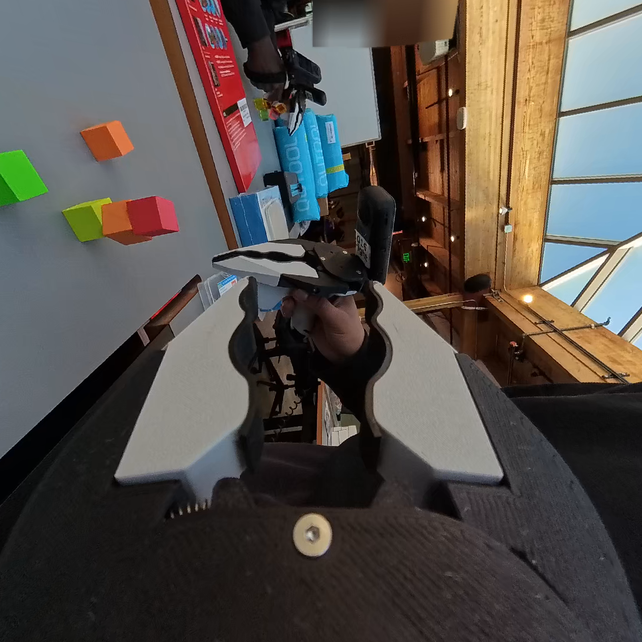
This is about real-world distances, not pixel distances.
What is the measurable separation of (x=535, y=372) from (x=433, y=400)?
5318 millimetres

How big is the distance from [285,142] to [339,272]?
1.163 meters

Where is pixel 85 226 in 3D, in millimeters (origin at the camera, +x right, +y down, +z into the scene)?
(-187, -75, 250)

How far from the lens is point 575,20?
12.769ft

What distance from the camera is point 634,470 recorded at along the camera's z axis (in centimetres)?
23.4

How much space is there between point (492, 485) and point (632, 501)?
248 mm

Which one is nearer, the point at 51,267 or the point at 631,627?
the point at 631,627

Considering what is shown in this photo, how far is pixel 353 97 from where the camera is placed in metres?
2.650

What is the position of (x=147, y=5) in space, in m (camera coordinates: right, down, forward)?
(-0.237, -0.429, 0.428)

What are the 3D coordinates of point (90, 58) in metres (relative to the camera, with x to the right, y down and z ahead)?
(-0.222, -0.253, 0.302)

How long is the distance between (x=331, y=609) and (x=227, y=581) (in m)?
0.015

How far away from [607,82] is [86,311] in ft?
19.328

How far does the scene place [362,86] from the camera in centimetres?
262.3

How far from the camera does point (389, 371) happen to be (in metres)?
0.087

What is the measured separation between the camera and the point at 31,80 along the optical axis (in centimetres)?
23.5

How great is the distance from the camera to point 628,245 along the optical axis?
4.201m

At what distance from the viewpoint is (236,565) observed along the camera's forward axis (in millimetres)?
47

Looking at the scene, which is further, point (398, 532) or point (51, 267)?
point (51, 267)

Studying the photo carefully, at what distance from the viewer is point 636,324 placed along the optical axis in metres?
3.941

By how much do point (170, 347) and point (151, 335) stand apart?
0.948 feet
